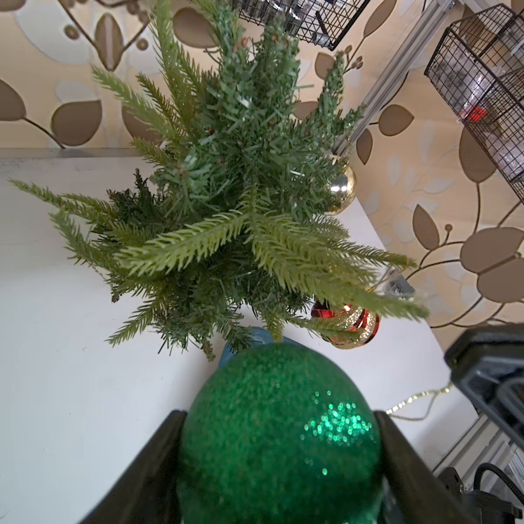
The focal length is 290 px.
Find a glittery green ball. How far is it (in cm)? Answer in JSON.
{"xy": [281, 446], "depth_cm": 6.6}
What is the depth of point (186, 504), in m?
0.066
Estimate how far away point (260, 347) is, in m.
0.088
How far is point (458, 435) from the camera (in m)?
0.584
